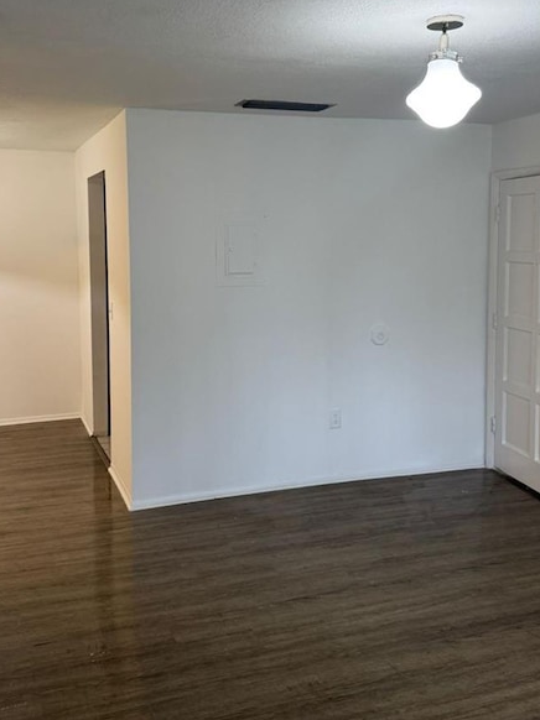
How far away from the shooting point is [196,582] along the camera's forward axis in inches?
139

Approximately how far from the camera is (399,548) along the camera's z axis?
3.94 metres

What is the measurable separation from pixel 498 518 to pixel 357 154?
2.43 m

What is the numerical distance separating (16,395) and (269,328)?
2871 millimetres

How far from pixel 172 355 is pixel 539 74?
2497 millimetres

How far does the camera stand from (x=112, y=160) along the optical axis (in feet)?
14.6

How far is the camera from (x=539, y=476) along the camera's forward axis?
4689mm

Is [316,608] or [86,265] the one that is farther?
[86,265]

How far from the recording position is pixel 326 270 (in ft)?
15.2

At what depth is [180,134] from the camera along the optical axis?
4.10m

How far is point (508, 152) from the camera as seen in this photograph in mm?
4674

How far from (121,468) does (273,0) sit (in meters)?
3.31

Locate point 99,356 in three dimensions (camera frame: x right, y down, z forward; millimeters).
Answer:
(-1386, -30, 5722)

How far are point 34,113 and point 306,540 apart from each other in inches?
115

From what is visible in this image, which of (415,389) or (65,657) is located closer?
(65,657)

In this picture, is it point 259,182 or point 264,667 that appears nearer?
point 264,667

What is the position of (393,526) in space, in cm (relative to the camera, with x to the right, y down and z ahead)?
(71, 95, 422)

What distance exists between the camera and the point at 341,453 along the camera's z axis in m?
4.87

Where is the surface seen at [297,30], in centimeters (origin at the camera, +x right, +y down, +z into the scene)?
(10, -118, 244)

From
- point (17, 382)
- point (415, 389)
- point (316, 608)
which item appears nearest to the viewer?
point (316, 608)

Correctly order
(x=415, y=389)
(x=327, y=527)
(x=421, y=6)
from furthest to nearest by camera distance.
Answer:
(x=415, y=389) > (x=327, y=527) > (x=421, y=6)

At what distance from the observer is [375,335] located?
4.81 m

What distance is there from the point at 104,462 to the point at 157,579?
1.88 metres
